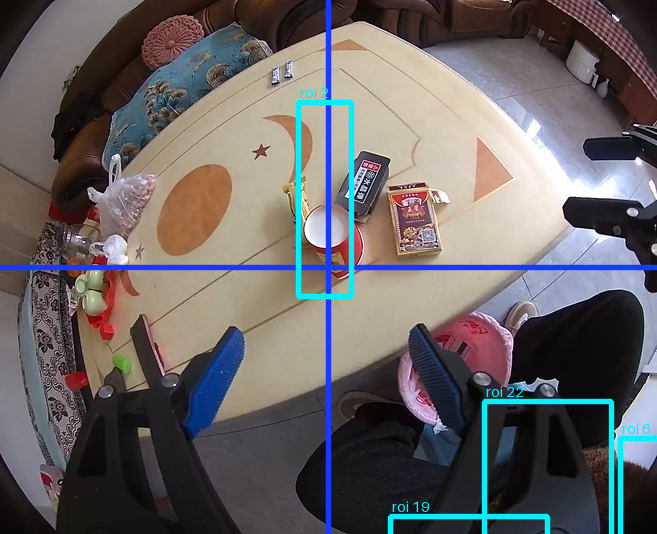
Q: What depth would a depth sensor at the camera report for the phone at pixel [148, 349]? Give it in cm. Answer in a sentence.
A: The distance between the camera and the phone at pixel [148, 349] comes out to 37.3 cm.
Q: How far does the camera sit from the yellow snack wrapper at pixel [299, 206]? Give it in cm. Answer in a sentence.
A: From the viewpoint of this photo, the yellow snack wrapper at pixel [299, 206] is 34.3 cm away.
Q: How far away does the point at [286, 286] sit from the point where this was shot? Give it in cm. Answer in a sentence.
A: The point at [286, 286] has a depth from the camera of 35.5 cm.
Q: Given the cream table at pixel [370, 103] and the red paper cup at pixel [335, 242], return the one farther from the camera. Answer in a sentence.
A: Comparing the cream table at pixel [370, 103] with the red paper cup at pixel [335, 242], the object at greater depth is the cream table.
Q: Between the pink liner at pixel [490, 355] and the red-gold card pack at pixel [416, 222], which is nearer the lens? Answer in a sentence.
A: The nearer to the camera, of the red-gold card pack at pixel [416, 222] and the pink liner at pixel [490, 355], is the red-gold card pack.
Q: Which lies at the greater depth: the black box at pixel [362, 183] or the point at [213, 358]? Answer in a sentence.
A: Measured from the camera, the farther of the black box at pixel [362, 183] and the point at [213, 358] is the black box at pixel [362, 183].
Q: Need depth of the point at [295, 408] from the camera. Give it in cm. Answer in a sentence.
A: The distance between the lens and the point at [295, 408] is 75.2 cm.
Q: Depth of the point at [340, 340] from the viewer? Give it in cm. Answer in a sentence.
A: The picture puts the point at [340, 340] at a depth of 32.1 cm.
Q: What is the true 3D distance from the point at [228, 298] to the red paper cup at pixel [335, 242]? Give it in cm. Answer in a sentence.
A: The red paper cup at pixel [335, 242] lies at a distance from the point at [228, 298] of about 21.4 cm.
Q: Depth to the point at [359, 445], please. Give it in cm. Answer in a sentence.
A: Along the camera's viewing axis, the point at [359, 445] is 35.3 cm out.
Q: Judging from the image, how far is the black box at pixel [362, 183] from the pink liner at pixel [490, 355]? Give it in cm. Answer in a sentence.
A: The segment joining the black box at pixel [362, 183] and the pink liner at pixel [490, 355] has a length of 49.6 cm.
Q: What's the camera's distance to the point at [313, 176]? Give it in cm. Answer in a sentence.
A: Measured from the camera, the point at [313, 176] is 38.7 cm away.
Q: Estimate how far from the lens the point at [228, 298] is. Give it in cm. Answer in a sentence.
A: The point at [228, 298] is at a depth of 37.4 cm.
